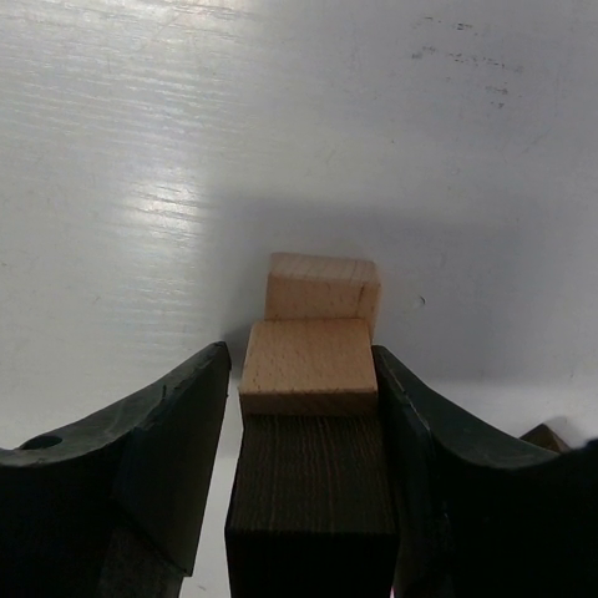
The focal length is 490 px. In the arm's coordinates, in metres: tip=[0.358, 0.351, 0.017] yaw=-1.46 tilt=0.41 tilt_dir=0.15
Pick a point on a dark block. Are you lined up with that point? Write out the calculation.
Dark block: pixel (310, 520)
Where the gripper would land: (296, 357)
Error right in the picture ≈ 0.007 m
Error up in the picture ≈ 0.010 m, after correcting for the viewing angle (in raw pixels, the point is below the landing spot)
Picture right, in the arm's axes = (cos(yaw), sin(yaw)) = (cos(-1.46), sin(-1.46)) = (0.111, -0.994)
Picture up, in the arm's axes = (-sin(yaw), cos(yaw)) = (0.994, 0.111)
Move = error right * picture right + error up * picture up = 0.007 * (0.111, -0.994) + 0.010 * (0.994, 0.111) = (0.011, -0.006) m
New position = tip + move = (0.358, 0.351) + (0.011, -0.006) = (0.369, 0.345) m
Distance to move = sqrt(0.011^2 + (-0.006)^2) = 0.013 m
Lined up (within 0.02 m)? 0.013 < 0.02, so yes
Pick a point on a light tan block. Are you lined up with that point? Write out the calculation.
Light tan block: pixel (308, 366)
Where the gripper would land: (296, 357)
Error right in the picture ≈ 0.005 m
Error up in the picture ≈ 0.017 m
Picture right, in the arm's axes = (cos(yaw), sin(yaw)) = (cos(-1.46), sin(-1.46)) = (0.111, -0.994)
Picture up, in the arm's axes = (-sin(yaw), cos(yaw)) = (0.994, 0.111)
Move = error right * picture right + error up * picture up = 0.005 * (0.111, -0.994) + 0.017 * (0.994, 0.111) = (0.017, -0.003) m
New position = tip + move = (0.358, 0.351) + (0.017, -0.003) = (0.375, 0.348) m
Distance to move = sqrt(0.017^2 + (-0.003)^2) = 0.017 m
Lined up (within 0.02 m)? 0.017 < 0.02, so yes
